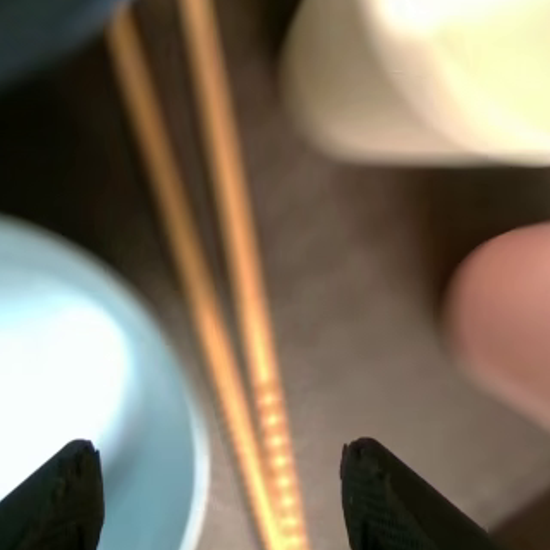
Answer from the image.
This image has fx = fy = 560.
Measure the sideways offset of the wooden chopstick at (272, 415) from the jaws. I need it in m. Answer in a sentence. -> Measured left/right from the fingertips, the wooden chopstick at (272, 415) sits 0.018m to the right.
What is the remaining forward travel for the fingers to reach the wooden chopstick at (272, 415)? I need it in m. Answer in a sentence. -> In the gripper's forward direction, the gap from the tips to the wooden chopstick at (272, 415) measures 0.072m.
